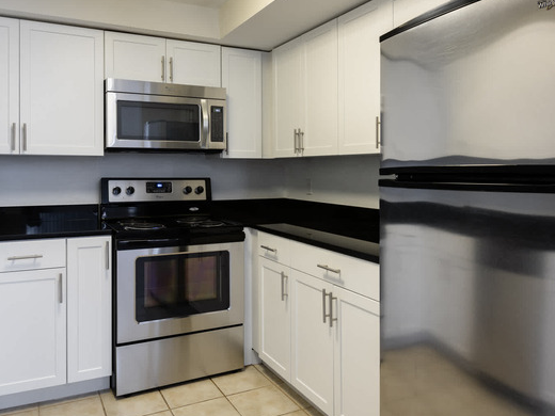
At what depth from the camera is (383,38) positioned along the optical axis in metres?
1.42

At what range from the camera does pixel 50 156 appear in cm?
276

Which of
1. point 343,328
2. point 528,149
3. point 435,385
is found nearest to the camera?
point 528,149

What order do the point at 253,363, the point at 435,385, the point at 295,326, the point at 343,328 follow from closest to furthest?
1. the point at 435,385
2. the point at 343,328
3. the point at 295,326
4. the point at 253,363

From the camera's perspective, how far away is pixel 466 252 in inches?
44.6

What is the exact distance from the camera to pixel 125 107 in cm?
263

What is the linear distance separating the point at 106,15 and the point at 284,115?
1187 mm

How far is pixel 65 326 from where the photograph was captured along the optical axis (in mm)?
2351

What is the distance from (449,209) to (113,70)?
7.12ft

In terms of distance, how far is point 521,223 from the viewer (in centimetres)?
102

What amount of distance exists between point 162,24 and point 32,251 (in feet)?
4.83

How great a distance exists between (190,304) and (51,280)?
75 centimetres

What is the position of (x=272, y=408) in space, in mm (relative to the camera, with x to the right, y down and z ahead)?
(-27, 1044, 2401)

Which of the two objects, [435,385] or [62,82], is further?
[62,82]

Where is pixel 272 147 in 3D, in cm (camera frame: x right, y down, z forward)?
(-3, -40, 309)

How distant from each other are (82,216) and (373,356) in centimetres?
198

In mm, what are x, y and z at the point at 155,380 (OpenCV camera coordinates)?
(-683, 963, 2535)

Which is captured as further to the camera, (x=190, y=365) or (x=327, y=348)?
(x=190, y=365)

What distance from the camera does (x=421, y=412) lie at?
1292 mm

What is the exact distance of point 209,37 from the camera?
2.81 m

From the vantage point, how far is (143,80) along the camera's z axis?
2.72m

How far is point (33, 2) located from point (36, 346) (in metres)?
1.78
